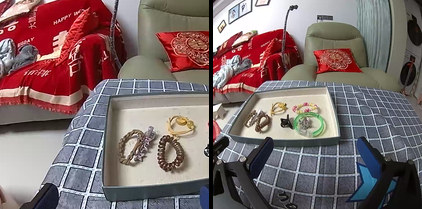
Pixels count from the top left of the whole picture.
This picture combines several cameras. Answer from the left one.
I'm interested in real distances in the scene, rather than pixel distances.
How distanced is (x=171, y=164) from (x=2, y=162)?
1.249 meters

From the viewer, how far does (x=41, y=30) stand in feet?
4.589

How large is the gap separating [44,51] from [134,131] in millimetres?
1388

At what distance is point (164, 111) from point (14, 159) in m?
1.124

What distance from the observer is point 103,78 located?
88.7cm

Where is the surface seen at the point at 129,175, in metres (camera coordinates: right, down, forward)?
(0.032, 0.095, 0.213)

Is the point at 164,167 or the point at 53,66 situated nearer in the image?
the point at 164,167

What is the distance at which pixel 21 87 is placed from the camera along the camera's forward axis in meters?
0.989

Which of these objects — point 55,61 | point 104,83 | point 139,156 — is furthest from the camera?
point 55,61

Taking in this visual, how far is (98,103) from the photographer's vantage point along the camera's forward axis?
15.05 inches

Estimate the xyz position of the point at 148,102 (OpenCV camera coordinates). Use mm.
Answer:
(91, -6, 345)

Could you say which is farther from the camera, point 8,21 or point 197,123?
point 8,21

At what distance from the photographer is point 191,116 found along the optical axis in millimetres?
305

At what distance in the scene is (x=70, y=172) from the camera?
234mm

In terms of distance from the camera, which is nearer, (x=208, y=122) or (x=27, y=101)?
(x=208, y=122)

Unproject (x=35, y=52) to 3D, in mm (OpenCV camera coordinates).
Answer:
(-612, -475, 1374)

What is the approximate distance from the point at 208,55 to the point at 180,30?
0.342m

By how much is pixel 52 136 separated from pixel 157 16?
113.6cm

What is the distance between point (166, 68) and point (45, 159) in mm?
899

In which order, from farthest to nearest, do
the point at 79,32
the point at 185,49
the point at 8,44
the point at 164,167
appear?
the point at 8,44
the point at 79,32
the point at 185,49
the point at 164,167

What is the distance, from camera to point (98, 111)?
36.1 cm

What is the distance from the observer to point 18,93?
3.255 feet

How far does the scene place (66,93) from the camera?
942 millimetres
